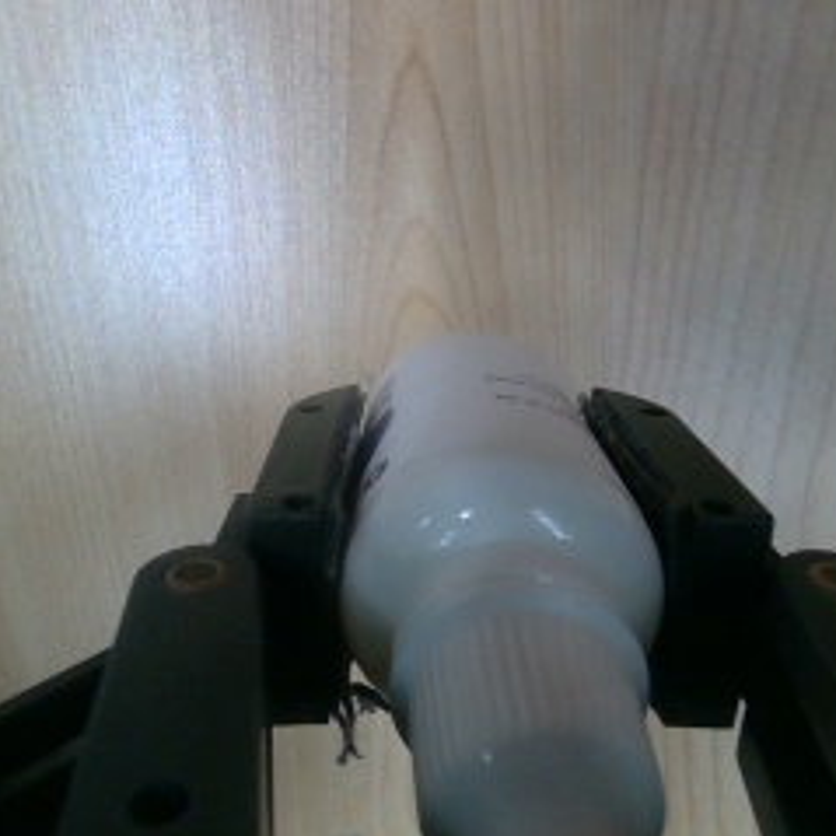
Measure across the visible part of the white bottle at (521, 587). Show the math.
True size ≈ 3.1 cm
Edges: (344, 590), (658, 585)
Size in the image = √((658 - 344)² + (590 - 585)²) = 314 px
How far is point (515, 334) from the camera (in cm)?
16.6
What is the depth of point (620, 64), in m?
0.15
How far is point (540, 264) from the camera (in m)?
0.16
